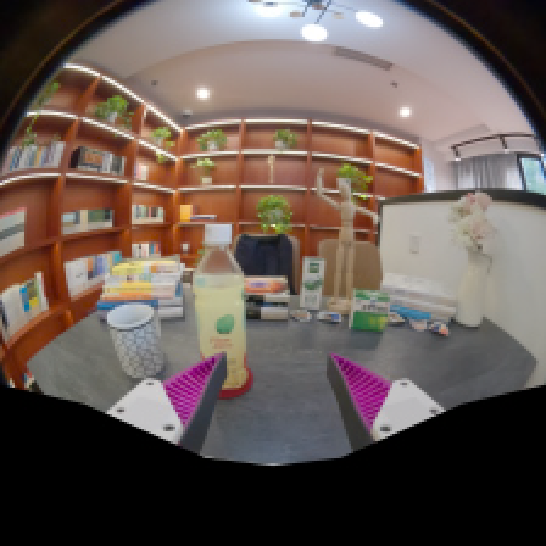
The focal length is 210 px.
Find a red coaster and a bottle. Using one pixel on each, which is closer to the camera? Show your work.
Red coaster: pixel (244, 388), depth ≈ 25.7 cm
Bottle: pixel (218, 281), depth ≈ 21.3 cm
Comparison: 21.3 < 25.7
Closer: bottle
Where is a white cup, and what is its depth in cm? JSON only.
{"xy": [135, 330], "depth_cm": 22.8}
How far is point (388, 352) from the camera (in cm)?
34.3
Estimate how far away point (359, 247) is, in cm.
117.1
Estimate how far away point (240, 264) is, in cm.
113.2
